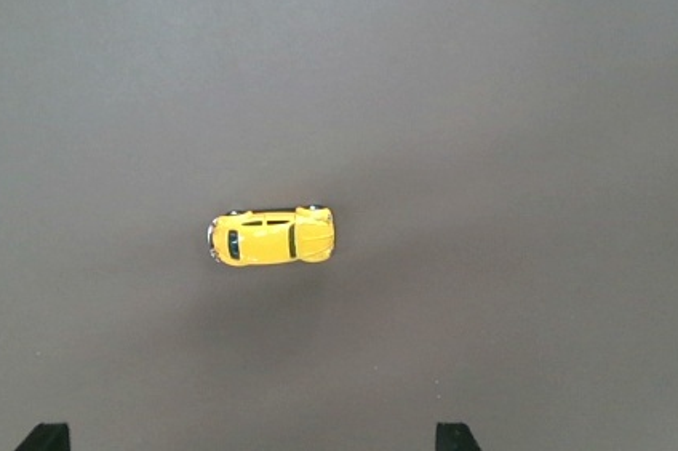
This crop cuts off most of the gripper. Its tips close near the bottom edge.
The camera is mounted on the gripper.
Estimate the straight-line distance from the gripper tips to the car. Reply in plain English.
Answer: The car is 36.4 centimetres away.
